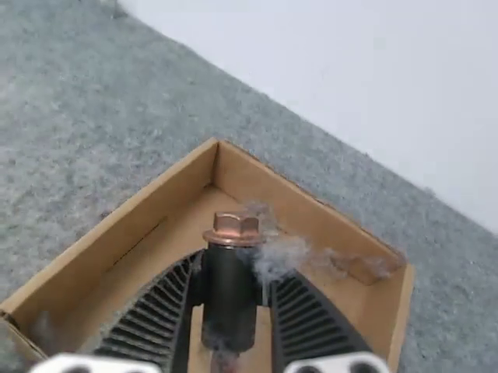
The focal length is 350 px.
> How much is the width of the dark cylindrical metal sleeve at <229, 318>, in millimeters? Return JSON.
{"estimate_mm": 17}
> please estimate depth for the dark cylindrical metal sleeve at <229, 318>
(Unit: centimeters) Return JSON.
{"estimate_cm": 11.6}
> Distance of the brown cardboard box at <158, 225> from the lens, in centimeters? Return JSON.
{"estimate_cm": 25.5}
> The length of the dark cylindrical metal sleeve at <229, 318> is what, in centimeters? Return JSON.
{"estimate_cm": 3.6}
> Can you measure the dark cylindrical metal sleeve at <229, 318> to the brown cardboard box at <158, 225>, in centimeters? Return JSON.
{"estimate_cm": 15.1}
